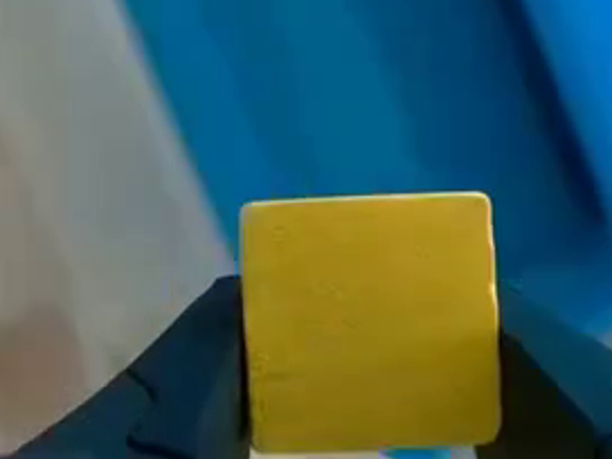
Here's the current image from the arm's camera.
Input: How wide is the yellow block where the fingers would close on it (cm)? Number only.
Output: 3.0
